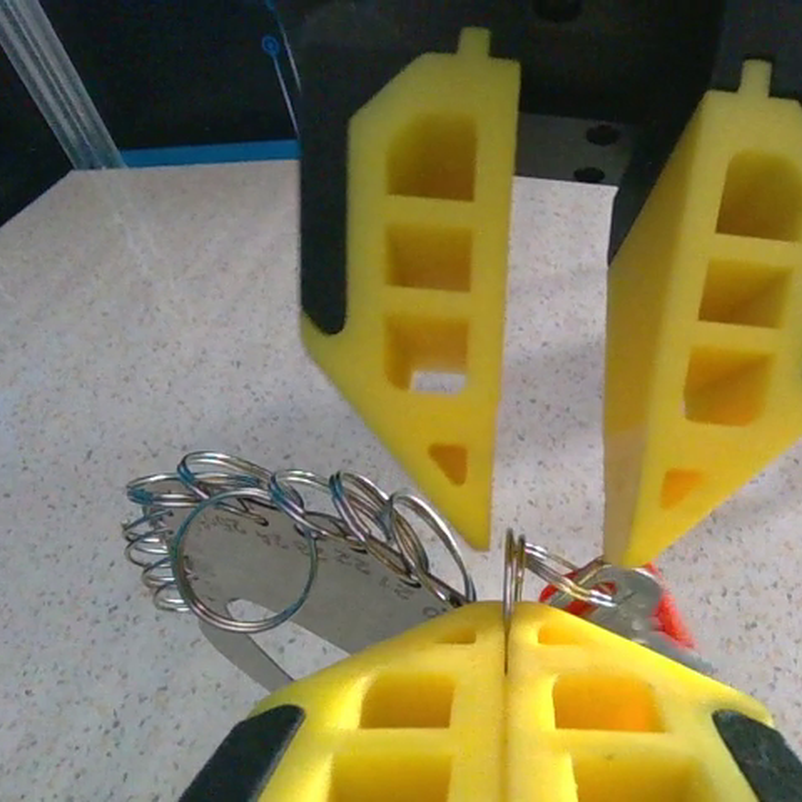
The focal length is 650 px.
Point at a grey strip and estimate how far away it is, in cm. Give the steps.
Position in the image: (65, 112)
Opposite edges: (30, 95), (75, 68)
Apparent size = √((75 − 30)² + (95 − 68)²) = 52 px
Physical size ≈ 5.3 cm
Depth = focal length × physical size ÷ apparent size = 650 × 5.3 ÷ 52 = 66.2 cm
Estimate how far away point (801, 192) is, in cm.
7.9
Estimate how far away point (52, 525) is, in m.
0.354
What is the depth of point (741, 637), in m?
0.268
